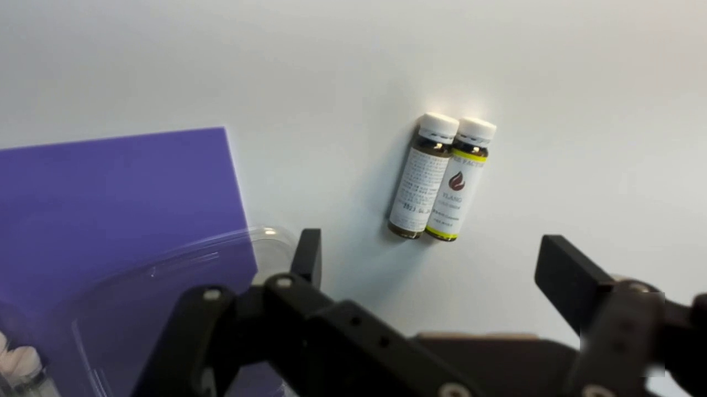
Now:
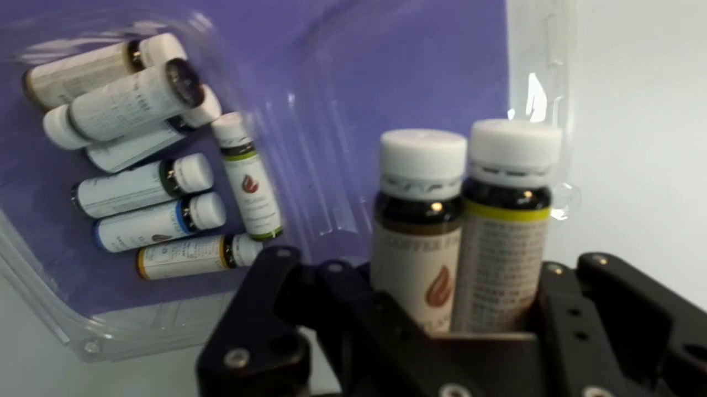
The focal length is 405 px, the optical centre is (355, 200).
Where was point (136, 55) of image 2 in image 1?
out of view
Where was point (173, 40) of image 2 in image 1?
out of view
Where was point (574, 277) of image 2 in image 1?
on the gripper
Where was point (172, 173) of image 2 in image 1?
out of view
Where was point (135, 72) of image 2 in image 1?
out of view
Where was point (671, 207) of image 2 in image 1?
out of view
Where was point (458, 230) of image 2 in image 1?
moved
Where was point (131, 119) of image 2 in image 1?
out of view
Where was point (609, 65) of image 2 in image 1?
hidden
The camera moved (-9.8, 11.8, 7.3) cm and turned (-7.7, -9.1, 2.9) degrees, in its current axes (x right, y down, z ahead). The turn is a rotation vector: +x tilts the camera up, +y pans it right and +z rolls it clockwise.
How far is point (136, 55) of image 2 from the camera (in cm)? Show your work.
In image 1: out of view, so can't triangulate
Depth by eye ~ 20.3 cm
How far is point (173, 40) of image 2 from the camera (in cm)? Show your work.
In image 1: out of view, so can't triangulate
Depth by eye ~ 20.9 cm
